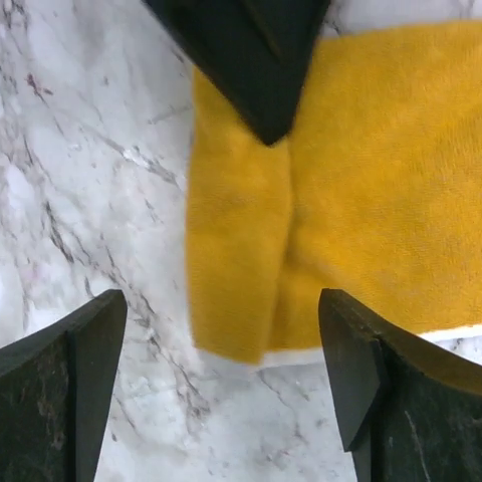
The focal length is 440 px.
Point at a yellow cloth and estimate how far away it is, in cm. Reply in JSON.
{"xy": [454, 196], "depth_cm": 18.9}
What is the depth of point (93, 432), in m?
0.11
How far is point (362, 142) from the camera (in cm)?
18.8
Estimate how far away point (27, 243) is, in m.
0.21
